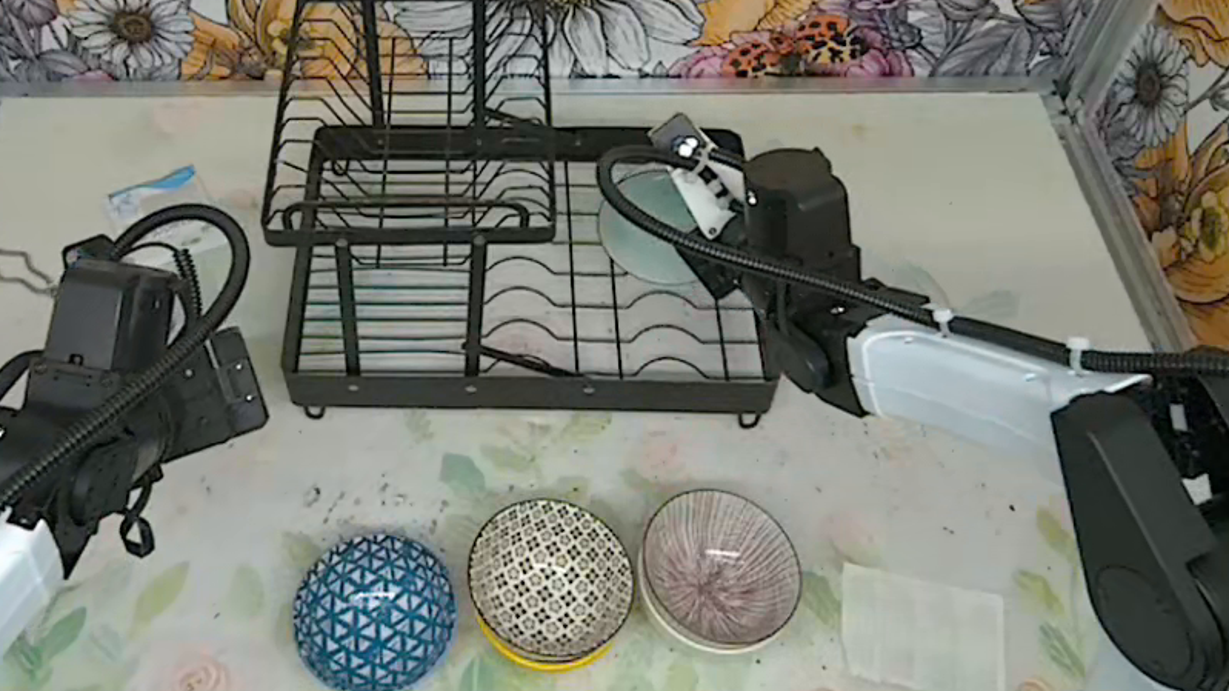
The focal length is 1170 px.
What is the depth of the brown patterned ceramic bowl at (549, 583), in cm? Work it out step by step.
Edge pixels: (466, 583), (632, 583)
Actual size ≈ 11.9 cm
Size in the image = 632 - 466 = 166 px
Depth = focal length · actual size / size in the image = 1170 · 11.9 / 166 = 83.9 cm
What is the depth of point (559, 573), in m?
0.871
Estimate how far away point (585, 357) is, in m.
1.012
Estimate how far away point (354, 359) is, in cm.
92.4
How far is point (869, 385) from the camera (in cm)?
68.8
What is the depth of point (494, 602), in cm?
84.5
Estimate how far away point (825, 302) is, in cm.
76.5
